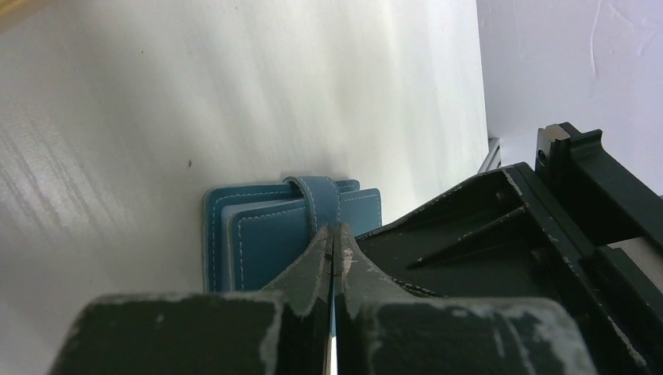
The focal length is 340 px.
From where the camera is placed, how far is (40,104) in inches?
3.54

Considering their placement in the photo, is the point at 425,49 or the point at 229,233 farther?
the point at 425,49

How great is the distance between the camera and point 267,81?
15.4 cm

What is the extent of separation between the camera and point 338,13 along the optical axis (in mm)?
198

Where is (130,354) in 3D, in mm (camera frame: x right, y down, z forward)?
(-18, 15, 30)

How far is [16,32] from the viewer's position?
8.6cm

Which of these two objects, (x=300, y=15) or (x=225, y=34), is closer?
(x=225, y=34)

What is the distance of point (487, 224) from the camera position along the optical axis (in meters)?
0.125

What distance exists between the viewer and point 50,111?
91 millimetres

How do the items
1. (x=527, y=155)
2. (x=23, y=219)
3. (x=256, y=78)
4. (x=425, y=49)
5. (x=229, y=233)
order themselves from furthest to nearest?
(x=527, y=155)
(x=425, y=49)
(x=256, y=78)
(x=229, y=233)
(x=23, y=219)

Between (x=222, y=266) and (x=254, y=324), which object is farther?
(x=222, y=266)

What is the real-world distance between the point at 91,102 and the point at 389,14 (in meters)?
0.213

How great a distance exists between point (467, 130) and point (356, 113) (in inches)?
10.51

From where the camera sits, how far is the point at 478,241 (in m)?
0.127

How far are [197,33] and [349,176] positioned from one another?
0.114 metres

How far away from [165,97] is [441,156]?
0.287 metres

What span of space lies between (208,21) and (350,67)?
0.323 feet

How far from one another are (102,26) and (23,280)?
0.239ft

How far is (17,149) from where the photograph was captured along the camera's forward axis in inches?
3.40

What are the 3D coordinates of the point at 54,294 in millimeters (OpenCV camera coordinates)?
(-74, 29, 92)

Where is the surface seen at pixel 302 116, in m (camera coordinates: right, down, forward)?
(-0.014, -0.036, 0.174)

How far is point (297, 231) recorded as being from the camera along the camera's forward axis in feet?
0.470

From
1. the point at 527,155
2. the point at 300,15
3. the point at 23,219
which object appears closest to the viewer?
the point at 23,219
